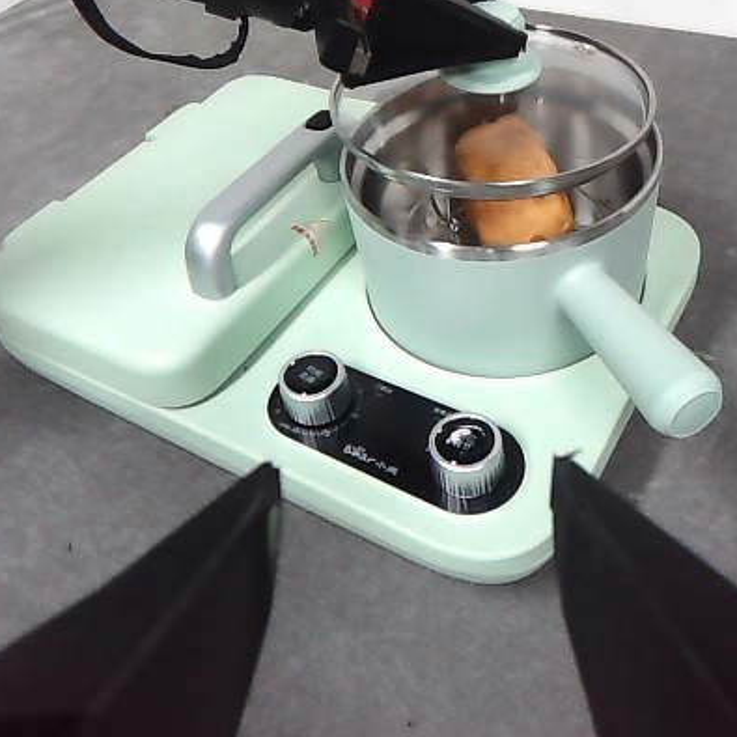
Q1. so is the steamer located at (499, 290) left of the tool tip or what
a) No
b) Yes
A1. a

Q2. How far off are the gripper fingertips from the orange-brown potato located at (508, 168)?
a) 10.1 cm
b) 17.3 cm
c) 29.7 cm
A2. c

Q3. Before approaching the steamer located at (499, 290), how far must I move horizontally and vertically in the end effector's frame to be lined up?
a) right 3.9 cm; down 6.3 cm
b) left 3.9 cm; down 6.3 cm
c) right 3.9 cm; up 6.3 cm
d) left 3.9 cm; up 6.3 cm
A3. a

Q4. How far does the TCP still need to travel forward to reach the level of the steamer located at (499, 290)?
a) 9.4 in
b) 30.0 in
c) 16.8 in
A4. a

